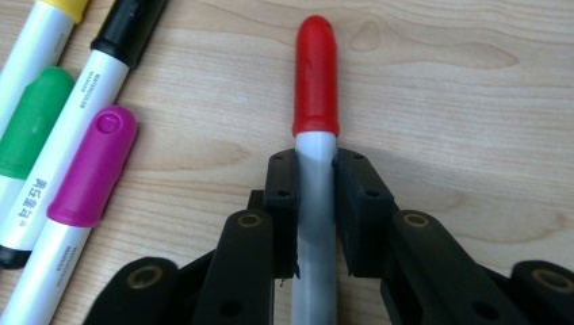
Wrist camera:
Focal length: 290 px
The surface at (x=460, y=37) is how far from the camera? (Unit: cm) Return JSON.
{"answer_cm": 11.7}
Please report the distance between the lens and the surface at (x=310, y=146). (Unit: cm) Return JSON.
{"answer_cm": 9.1}
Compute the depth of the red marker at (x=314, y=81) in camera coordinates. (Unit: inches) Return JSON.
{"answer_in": 3.7}
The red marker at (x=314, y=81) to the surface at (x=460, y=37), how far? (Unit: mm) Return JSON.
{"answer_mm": 70}
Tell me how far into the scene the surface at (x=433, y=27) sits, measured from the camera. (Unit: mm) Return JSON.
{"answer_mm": 119}
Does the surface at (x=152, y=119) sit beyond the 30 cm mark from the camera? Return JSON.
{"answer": false}
